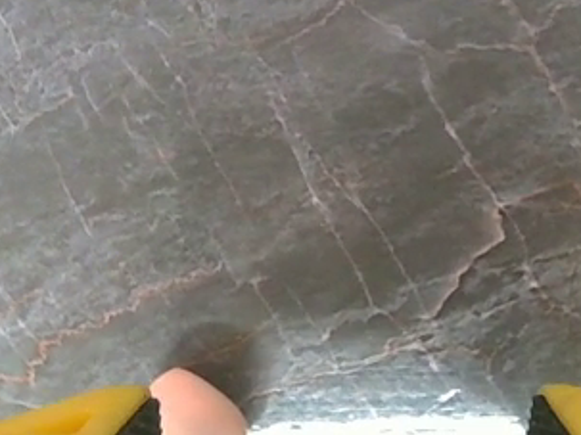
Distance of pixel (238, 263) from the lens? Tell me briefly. From the lens, pixel (238, 263) is about 11.4 centimetres away.
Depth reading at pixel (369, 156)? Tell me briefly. In this image, the depth of pixel (369, 156) is roughly 10.4 centimetres.
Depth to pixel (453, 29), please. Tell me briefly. Pixel (453, 29) sits 9.6 centimetres from the camera.
